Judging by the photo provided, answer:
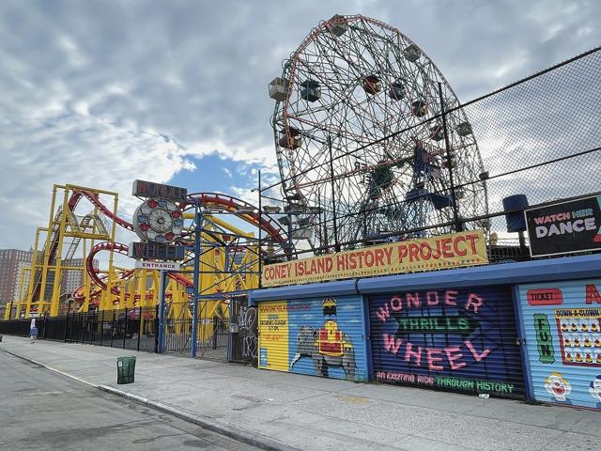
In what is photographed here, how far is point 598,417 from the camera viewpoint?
6664 millimetres

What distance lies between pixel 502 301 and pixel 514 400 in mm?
1997

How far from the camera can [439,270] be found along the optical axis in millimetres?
9773

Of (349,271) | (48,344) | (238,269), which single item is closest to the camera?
(349,271)

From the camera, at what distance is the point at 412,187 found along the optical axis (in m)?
27.8

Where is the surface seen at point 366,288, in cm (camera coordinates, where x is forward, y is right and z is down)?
(1081, 180, 172)

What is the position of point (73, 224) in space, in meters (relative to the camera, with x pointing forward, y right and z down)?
(46.50, -26.53, -0.16)

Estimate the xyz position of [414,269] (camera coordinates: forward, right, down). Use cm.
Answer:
(1023, 294, 112)

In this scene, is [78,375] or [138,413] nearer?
[138,413]

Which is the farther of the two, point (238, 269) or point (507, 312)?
point (238, 269)

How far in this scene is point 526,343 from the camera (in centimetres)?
810

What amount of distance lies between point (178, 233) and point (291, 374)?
35.8ft

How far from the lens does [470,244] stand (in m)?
9.30

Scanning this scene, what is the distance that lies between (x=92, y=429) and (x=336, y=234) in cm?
820

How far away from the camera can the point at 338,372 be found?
1141 centimetres

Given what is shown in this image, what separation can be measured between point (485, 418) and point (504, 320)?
2395 mm

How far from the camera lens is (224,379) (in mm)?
12195

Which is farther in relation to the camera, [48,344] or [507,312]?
[48,344]

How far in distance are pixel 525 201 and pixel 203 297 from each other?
44.1ft

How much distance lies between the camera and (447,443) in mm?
5684

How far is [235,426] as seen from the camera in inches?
277

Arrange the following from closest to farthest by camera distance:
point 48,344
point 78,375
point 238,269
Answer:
point 78,375 < point 238,269 < point 48,344

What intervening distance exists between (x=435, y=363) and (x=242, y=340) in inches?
331
